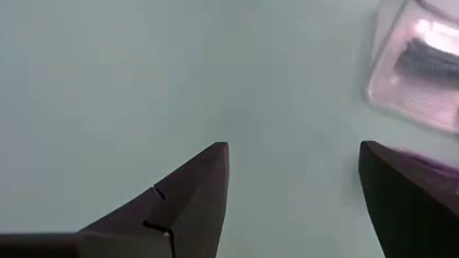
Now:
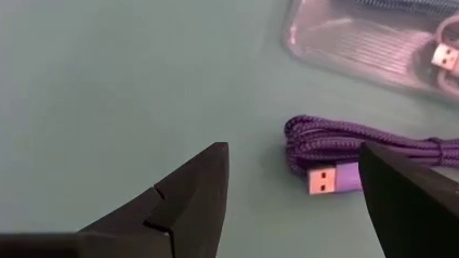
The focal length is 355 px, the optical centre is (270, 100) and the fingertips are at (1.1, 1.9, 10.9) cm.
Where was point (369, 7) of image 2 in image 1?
[427, 74]
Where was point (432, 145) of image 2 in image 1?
out of view
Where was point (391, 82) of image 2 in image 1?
[443, 129]
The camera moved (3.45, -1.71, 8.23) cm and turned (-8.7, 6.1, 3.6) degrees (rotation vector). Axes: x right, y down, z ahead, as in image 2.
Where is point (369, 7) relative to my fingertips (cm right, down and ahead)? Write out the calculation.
Match in image 1: (427, 74)
Lens distortion: small
With the camera's turn undone = (427, 74) rotated by (8.7, -6.1, -3.6) degrees = (383, 12)
Parallax in x = 383 − 369 = 14 px
Pixels from centre = 383 − 270 = 113 px
Depth = (focal length × move right − pixels from centre × move ahead) / parallax = (355 × 3.45 − 113 × 8.23) / 14 = (1224.75 − 929.99) / 14 = 294.76 / 14 = 21.1 cm
Right of the camera = (x − centre x) × depth / focal length = (369 − 270) × 21.1 / 355 = 5.9 cm
Down from the camera = (y − centre y) × depth / focal length = (7 − 100) × 21.1 / 355 = -5.5 cm
Offset = (right, down, depth) − fingertips = (5.9, -5.5, 21.1) − (1.1, 1.9, 10.9) = (4.8, -7.4, 10.2) cm
Between the fingers? no
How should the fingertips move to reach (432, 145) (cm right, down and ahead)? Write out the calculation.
Match in image 1: out of view, so can't triangulate
Depth ≈ 16.7 cm
Right of the camera = (x − centre x) × depth / focal length = (432 − 270) × 16.7 / 355 = 7.6 cm
Down from the camera = (y − centre y) × depth / focal length = (145 − 100) × 16.7 / 355 = 2.1 cm
Offset = (right, down, depth) − fingertips = (7.6, 2.1, 16.7) − (1.1, 1.9, 10.9) = (6.5, 0.2, 5.8) cm
Between the fingers? no
